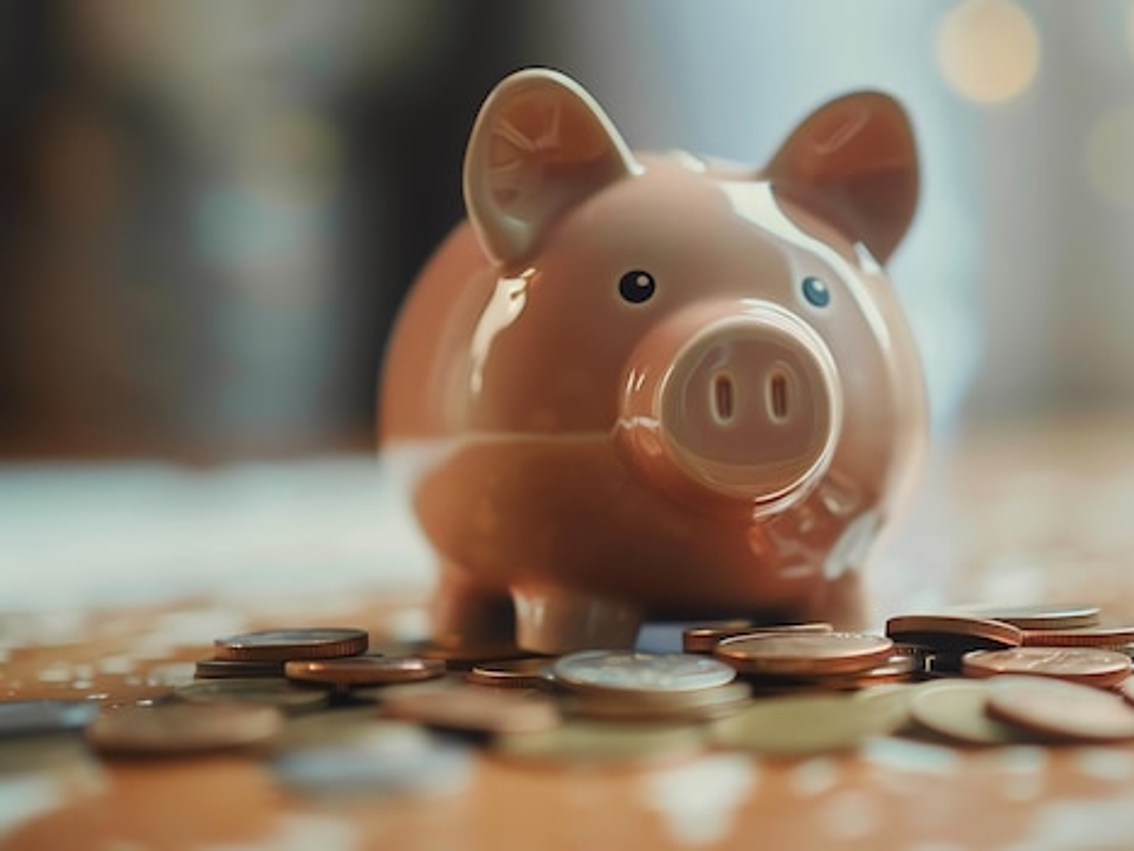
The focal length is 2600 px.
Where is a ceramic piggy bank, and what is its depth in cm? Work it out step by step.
Position in the image: (657, 372)
Opposite edges: (439, 638), (890, 100)
Size in the image = √((890 - 439)² + (638 - 100)²) = 702 px
Real size ≈ 9.4 cm
Distance from the camera = focal length × real size / size in the image = 2600 × 9.4 / 702 = 34.8 cm
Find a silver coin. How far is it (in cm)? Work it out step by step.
Position in the image: (640, 670)
Opposite edges: (553, 670), (735, 672)
Size in the image = √((735 - 553)² + (672 - 670)²) = 182 px
Real size ≈ 2.2 cm
Distance from the camera = focal length × real size / size in the image = 2600 × 2.2 / 182 = 31.4 cm
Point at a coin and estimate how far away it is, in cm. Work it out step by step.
Position in the image: (606, 743)
Opposite edges: (495, 745), (703, 740)
Size in the image = √((703 - 495)² + (745 - 740)²) = 208 px
Real size ≈ 2.3 cm
Distance from the camera = focal length × real size / size in the image = 2600 × 2.3 / 208 = 28.7 cm
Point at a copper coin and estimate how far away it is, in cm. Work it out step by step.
Position in the image: (182, 728)
Opposite edges: (86, 733), (282, 723)
Size in the image = √((282 - 86)² + (733 - 723)²) = 196 px
Real size ≈ 2.2 cm
Distance from the camera = focal length × real size / size in the image = 2600 × 2.2 / 196 = 29.2 cm
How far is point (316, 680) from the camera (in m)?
0.322
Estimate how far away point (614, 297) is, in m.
0.339
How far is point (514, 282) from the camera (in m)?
0.348
